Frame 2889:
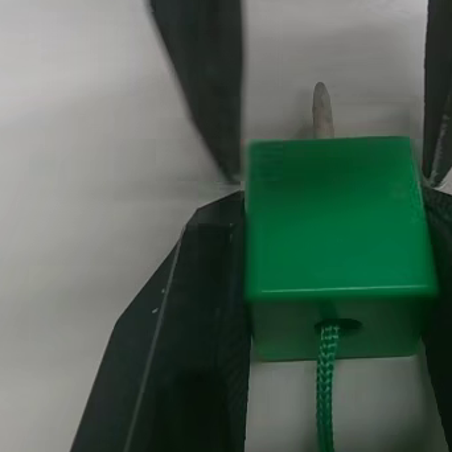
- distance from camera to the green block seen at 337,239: 0.075 m.
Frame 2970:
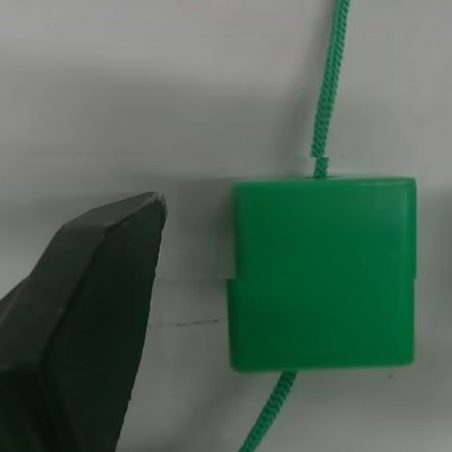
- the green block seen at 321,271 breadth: 0.031 m.
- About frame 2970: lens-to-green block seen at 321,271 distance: 0.089 m.
